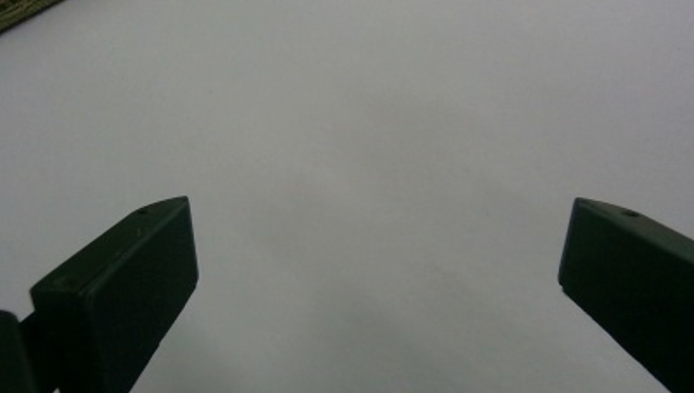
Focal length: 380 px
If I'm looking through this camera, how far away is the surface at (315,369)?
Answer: About 16.4 centimetres.
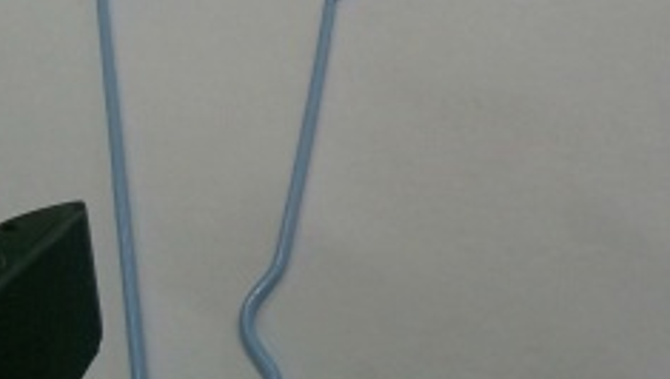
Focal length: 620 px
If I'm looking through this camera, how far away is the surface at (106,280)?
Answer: About 20.8 centimetres.
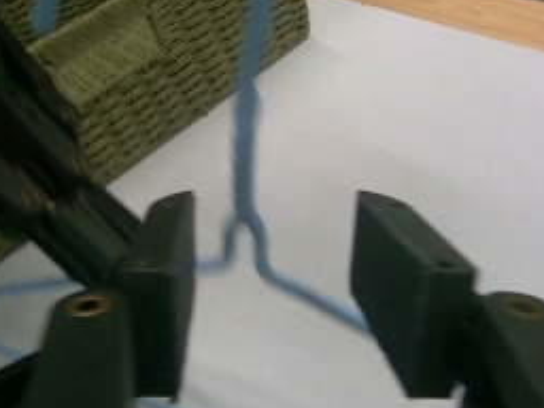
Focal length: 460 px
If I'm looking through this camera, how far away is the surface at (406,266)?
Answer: About 8.3 centimetres.
